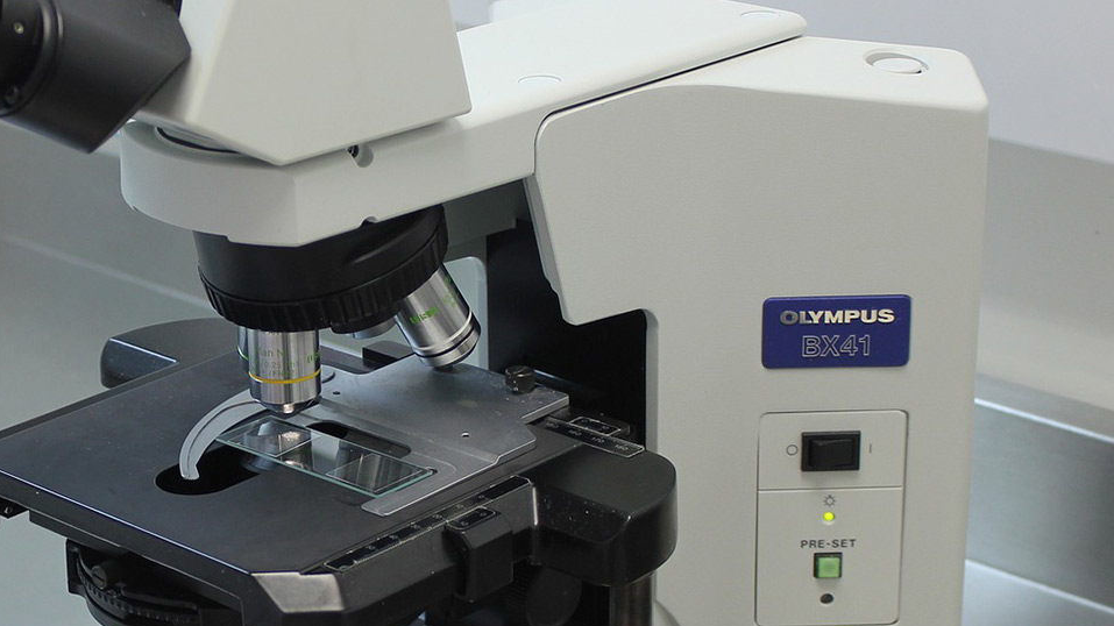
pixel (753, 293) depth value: 104 centimeters
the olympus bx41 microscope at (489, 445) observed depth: 102 centimeters
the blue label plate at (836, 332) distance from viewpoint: 105 centimeters
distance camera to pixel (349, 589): 93 centimeters
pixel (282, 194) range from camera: 93 centimeters
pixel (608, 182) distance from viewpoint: 101 centimeters
